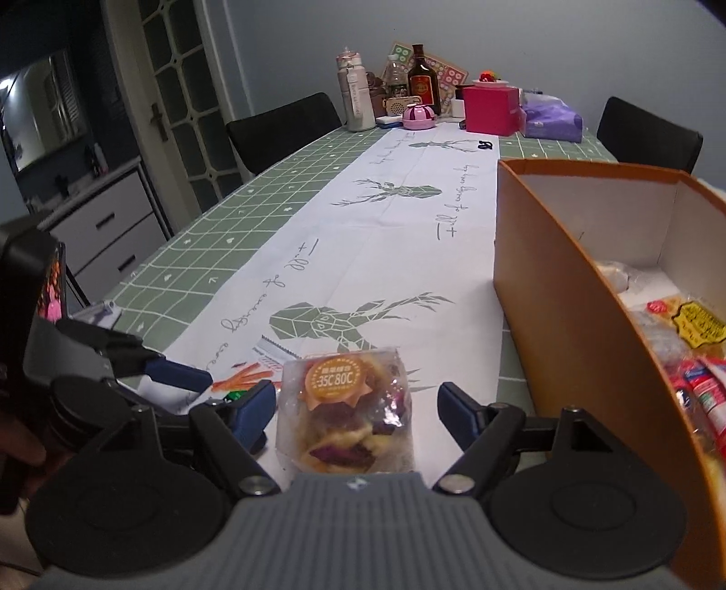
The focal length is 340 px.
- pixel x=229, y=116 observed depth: 124 cm.
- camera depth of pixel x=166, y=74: 128 cm.
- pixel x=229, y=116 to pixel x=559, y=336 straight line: 153 cm.
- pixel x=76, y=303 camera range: 137 cm.
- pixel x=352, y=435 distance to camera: 12 cm.
